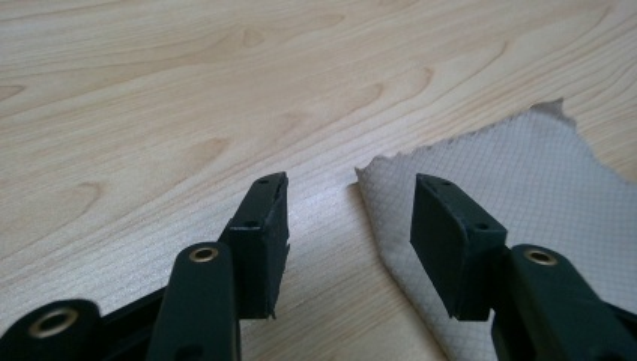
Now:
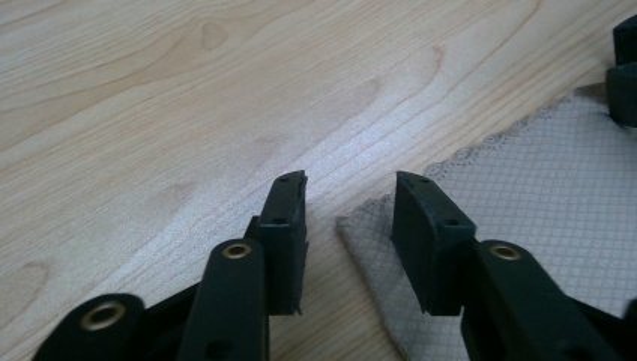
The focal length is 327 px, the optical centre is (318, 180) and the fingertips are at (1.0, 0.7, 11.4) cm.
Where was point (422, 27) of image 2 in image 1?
[417, 54]
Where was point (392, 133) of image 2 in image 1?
[392, 122]
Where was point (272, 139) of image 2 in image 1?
[296, 115]
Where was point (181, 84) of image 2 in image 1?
[224, 68]
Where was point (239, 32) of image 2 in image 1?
[274, 38]
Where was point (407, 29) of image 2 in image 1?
[405, 53]
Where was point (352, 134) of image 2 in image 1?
[360, 119]
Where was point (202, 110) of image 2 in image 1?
[240, 88]
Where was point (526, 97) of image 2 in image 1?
[494, 110]
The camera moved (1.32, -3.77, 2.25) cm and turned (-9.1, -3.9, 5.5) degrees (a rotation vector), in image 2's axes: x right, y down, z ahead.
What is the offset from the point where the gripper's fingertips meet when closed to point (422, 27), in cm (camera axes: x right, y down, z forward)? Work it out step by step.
Same point in image 1: (417, 54)
Lens distortion: small
Corrected for the turn = (417, 54) rotated by (9.1, 3.9, -5.5) degrees = (435, -25)
Shift in y = -25 - 27 = -52 px
Pixels from centre = -25 - 180 = -205 px
Depth = (focal length · move down - pixels from centre · move ahead) / shift = (327 · (-3.77) - (-205) · 2.25) / (-52) = (-1232.79 - (-461.25)) / (-52) = -771.54 / (-52) = 14.8 cm
Right of the camera = (x - centre x) · depth / focal length = (422 - 318) · 14.8 / 327 = 4.7 cm
Down from the camera = (y - centre y) · depth / focal length = (27 - 180) · 14.8 / 327 = -6.9 cm
From the fingertips = (right, down, depth) - fingertips = (4.7, -6.9, 14.8) - (1.0, 0.7, 11.4) = (3.7, -7.6, 3.4) cm
Between the fingers? no
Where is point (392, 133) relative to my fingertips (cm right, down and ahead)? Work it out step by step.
Same point in image 1: (392, 122)
Lens distortion: small
Corrected for the turn = (392, 122) rotated by (9.1, 3.9, -5.5) degrees = (411, 56)
Shift in y = 56 - 133 = -77 px
Pixels from centre = 56 - 180 = -124 px
Depth = (focal length · move down - pixels from centre · move ahead) / shift = (327 · (-3.77) - (-124) · 2.25) / (-77) = (-1232.79 - (-279)) / (-77) = -953.79 / (-77) = 12.4 cm
Right of the camera = (x - centre x) · depth / focal length = (392 - 318) · 12.4 / 327 = 2.8 cm
Down from the camera = (y - centre y) · depth / focal length = (133 - 180) · 12.4 / 327 = -1.8 cm
From the fingertips = (right, down, depth) - fingertips = (2.8, -1.8, 12.4) - (1.0, 0.7, 11.4) = (1.8, -2.5, 1.0) cm
Between the fingers? no
